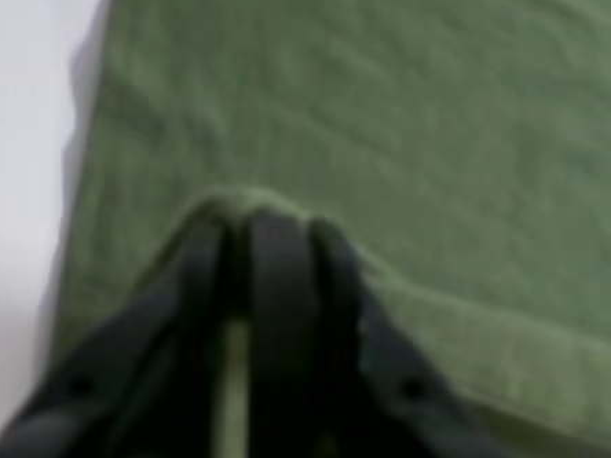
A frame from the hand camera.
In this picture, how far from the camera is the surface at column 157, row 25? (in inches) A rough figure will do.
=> ~12in
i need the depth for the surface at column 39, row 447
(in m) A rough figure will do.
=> ~0.07m
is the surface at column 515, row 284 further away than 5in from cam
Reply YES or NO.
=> YES
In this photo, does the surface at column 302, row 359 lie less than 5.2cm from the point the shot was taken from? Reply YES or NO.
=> NO
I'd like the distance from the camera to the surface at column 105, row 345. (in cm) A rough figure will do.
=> ~9cm
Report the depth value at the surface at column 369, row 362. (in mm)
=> ~88mm
